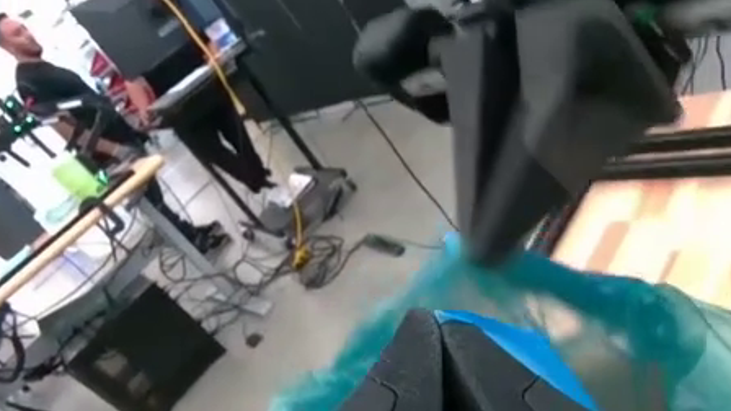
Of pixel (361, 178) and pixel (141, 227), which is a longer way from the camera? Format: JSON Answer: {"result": "pixel (361, 178)"}
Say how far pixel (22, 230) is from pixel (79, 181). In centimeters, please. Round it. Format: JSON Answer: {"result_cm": 45}
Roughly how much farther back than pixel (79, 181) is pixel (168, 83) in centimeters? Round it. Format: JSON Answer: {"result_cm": 62}
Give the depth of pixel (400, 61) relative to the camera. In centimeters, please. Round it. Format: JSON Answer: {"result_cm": 23}
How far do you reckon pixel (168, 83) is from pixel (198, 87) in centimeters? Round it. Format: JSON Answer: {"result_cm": 18}
